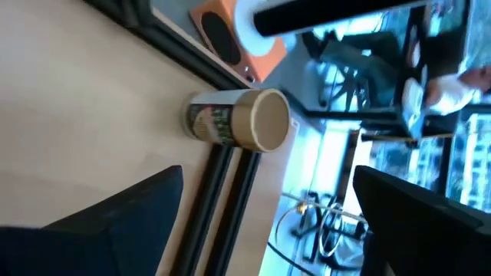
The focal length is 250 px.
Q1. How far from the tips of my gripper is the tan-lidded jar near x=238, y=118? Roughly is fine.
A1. around 12cm

